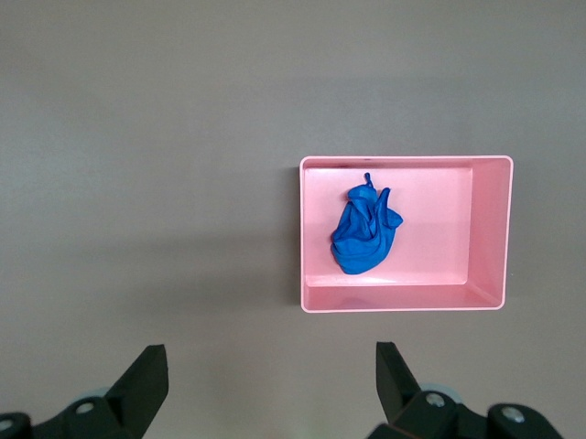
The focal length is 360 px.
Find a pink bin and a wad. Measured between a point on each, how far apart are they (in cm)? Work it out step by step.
Pink bin: at (440, 220), depth ≈ 63.2 cm
Wad: at (364, 231), depth ≈ 59.4 cm
Offset in the image plane ≈ 14.5 cm
Depth offset = 63.2 − 59.4 = 3.8 cm
Distance = √(offset in the image plane² + depth offset²) = √(14.5² + 3.8²) = 15.0 cm
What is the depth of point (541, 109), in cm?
60.6
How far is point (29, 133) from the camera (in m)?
0.607
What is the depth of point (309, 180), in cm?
62.2
